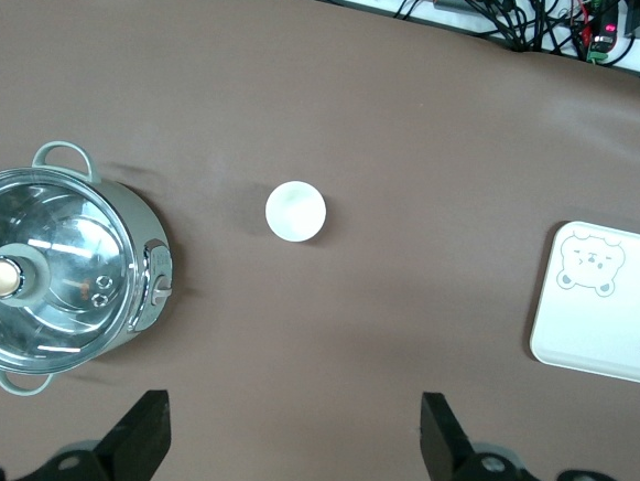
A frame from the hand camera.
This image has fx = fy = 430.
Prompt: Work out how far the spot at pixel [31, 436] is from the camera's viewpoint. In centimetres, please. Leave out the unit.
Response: 62.9

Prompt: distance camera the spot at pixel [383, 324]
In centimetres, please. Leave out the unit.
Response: 64.0

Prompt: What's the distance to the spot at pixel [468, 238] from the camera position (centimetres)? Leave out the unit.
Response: 64.1

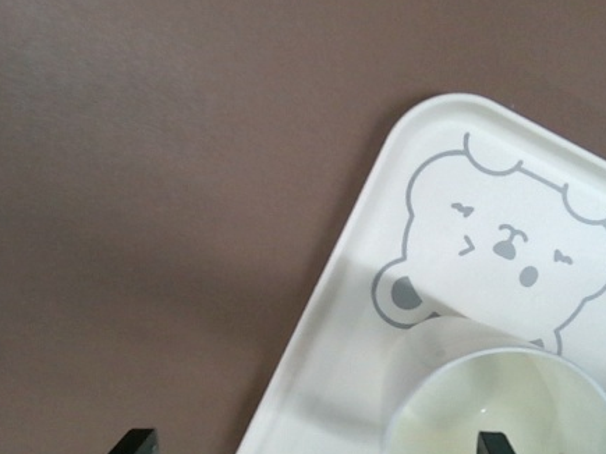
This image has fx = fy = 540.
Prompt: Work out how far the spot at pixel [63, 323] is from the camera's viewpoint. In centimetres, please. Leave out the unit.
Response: 24.7

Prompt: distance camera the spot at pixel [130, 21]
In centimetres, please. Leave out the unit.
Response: 23.7

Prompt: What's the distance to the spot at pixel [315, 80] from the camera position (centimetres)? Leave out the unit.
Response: 23.5

